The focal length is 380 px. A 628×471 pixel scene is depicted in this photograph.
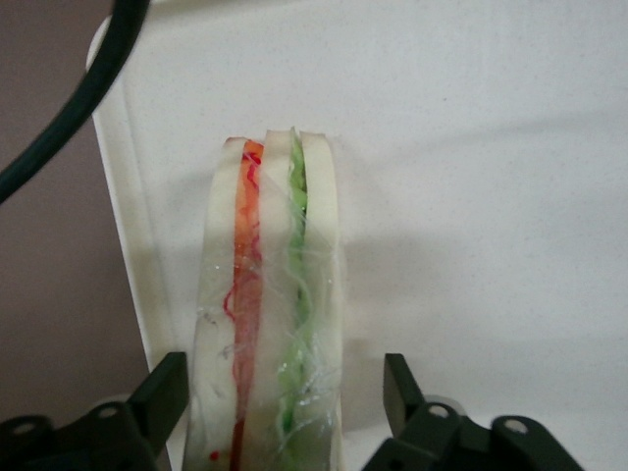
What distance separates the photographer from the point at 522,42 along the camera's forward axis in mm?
154

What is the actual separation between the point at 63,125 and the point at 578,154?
21.4 centimetres

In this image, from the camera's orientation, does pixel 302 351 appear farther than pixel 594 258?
No

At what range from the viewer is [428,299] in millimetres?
178

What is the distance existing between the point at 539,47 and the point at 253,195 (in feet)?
0.43

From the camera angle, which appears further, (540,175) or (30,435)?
(540,175)

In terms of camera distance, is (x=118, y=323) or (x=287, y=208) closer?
(x=287, y=208)

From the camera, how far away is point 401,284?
17.9 centimetres

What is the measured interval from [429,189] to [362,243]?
0.04 meters

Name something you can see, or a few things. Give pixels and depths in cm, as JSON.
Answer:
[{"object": "sandwich", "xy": [266, 294], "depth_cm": 12.7}, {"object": "tray", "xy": [472, 196], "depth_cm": 16.7}]

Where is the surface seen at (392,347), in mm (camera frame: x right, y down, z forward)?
(37, 52, 185)

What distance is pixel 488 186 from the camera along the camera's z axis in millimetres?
166

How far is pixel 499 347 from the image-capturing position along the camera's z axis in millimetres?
177

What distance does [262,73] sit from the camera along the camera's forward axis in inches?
6.70

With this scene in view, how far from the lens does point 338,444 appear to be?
0.13m

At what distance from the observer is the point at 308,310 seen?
127 mm

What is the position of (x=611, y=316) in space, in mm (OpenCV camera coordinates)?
(131, 34, 168)

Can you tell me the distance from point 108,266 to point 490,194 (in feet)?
0.63
